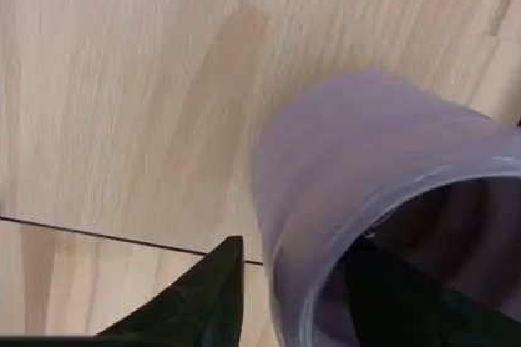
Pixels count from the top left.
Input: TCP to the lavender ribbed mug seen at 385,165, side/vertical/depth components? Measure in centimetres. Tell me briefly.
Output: Looks like 1.8 cm right, 2.7 cm up and 0.8 cm back.
